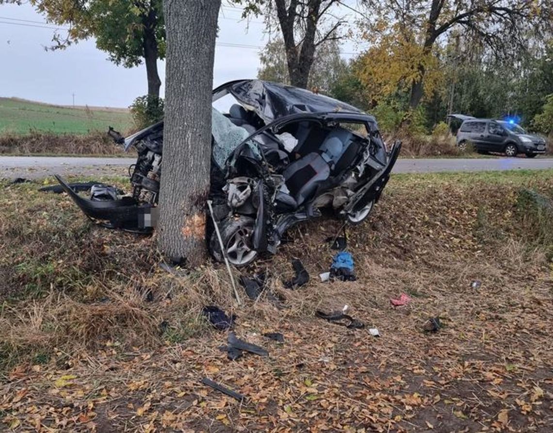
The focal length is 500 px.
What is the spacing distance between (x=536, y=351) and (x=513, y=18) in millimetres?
17219

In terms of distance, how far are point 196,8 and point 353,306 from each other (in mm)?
3683

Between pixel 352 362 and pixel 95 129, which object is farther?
pixel 95 129

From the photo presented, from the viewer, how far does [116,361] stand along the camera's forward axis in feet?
13.7

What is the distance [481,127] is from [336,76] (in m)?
21.0

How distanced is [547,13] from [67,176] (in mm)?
15753

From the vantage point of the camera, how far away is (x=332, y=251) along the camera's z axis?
710 centimetres

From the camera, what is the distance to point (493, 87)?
119ft

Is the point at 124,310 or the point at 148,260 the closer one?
the point at 124,310

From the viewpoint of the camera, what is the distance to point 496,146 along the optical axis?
2292 centimetres

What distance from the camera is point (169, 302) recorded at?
5020mm

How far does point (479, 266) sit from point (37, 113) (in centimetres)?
3763

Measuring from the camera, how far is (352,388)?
12.8 feet

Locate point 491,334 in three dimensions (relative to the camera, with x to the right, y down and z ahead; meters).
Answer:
(2.24, 1.23, 5.17)

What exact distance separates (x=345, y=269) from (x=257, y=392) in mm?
3163

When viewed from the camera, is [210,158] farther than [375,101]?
No

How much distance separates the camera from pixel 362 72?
23000mm

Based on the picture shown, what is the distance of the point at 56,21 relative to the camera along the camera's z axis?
15781mm

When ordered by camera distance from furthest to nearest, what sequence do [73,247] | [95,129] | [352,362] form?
[95,129] > [73,247] > [352,362]

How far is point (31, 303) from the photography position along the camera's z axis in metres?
4.77

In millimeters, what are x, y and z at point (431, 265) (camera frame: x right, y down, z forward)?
(2360, 740, 7527)

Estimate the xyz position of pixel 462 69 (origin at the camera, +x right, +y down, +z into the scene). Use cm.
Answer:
(844, -666, 2250)

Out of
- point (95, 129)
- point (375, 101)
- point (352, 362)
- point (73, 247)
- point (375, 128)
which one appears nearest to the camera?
point (352, 362)
